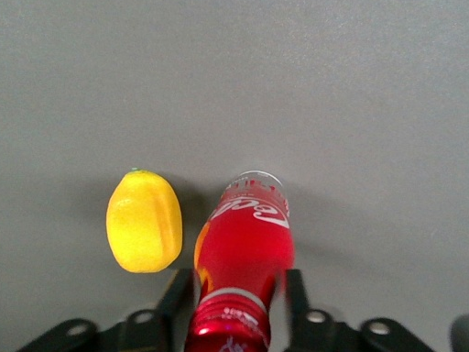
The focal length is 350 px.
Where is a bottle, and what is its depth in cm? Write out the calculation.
Position in the image: (245, 248)
Edges: (197, 275), (278, 283)
Apparent size = sqrt((278 - 197)**2 + (283 - 275)**2) = 81 px
Real size ~ 3.2 cm
Distance = focal length * real size / apparent size = 350 * 3.2 / 81 = 13.8 cm
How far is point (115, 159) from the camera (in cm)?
27.7
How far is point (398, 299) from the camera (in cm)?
29.2
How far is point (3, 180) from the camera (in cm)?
28.2
